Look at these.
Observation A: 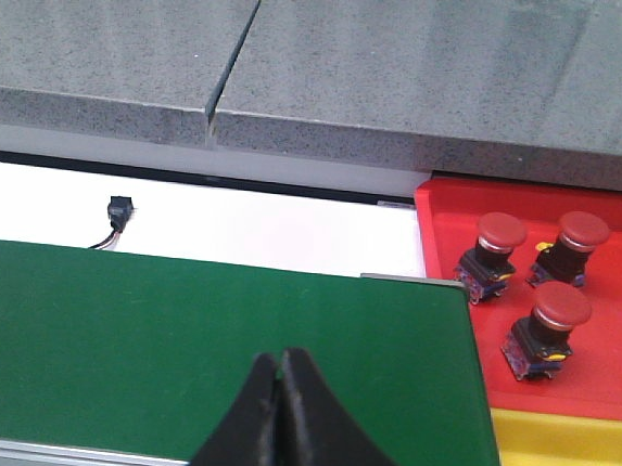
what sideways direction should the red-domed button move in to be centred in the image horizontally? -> left
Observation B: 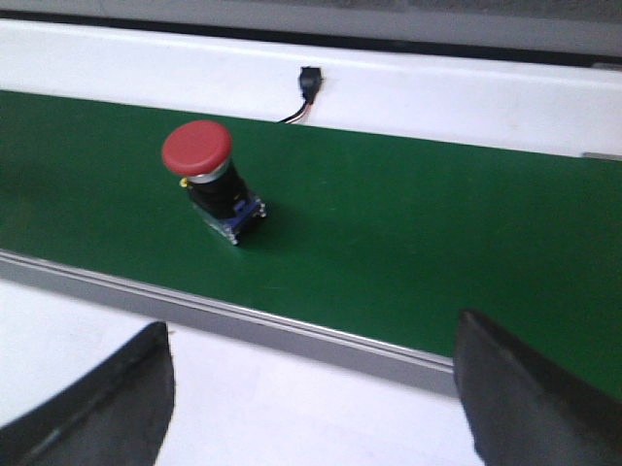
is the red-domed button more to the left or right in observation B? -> left
